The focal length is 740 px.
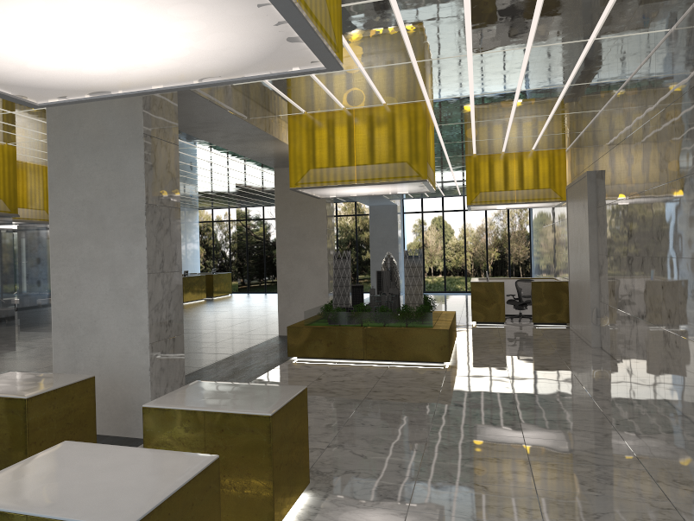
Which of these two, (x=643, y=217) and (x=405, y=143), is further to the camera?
(x=405, y=143)

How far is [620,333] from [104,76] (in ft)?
49.7

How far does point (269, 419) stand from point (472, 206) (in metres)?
22.9

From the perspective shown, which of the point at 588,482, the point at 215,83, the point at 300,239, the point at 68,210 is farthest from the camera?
the point at 300,239

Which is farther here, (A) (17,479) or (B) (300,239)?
(B) (300,239)

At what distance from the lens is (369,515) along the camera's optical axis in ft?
25.0

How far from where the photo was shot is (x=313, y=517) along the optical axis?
24.4 ft

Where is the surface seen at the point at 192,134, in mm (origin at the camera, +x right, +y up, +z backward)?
(-3378, 2857, -16398)

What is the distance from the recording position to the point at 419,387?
14979mm

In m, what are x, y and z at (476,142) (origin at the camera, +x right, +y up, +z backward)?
(3.80, 3.63, -24.59)

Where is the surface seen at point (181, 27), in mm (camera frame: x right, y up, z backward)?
(-1084, 1585, -4895)

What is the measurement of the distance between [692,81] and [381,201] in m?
30.6

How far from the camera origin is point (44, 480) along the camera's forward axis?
4447 millimetres

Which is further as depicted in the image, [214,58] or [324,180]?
[324,180]

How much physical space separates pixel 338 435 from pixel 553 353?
1058cm

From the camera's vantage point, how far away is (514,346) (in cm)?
2175

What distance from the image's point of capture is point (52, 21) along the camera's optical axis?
4.47m

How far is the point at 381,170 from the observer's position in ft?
57.6

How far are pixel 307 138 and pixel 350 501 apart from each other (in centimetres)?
1121

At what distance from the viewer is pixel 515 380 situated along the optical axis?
16.0 meters

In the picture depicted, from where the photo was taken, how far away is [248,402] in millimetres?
7234

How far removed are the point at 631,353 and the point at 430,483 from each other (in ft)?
32.0

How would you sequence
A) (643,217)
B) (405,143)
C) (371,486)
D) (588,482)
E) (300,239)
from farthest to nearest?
(300,239)
(405,143)
(643,217)
(588,482)
(371,486)
